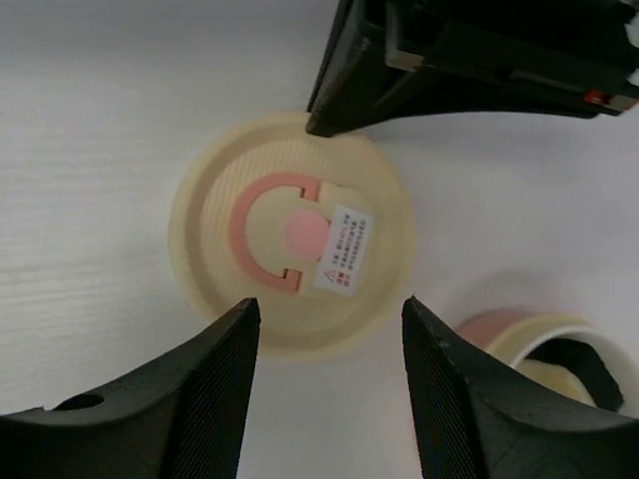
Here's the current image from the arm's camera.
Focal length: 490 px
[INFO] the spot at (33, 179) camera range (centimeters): 21
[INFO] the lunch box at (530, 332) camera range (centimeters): 22
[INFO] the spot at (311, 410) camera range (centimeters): 24
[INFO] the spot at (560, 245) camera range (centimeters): 29
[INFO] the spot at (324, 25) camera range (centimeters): 25
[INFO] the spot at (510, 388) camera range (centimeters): 8
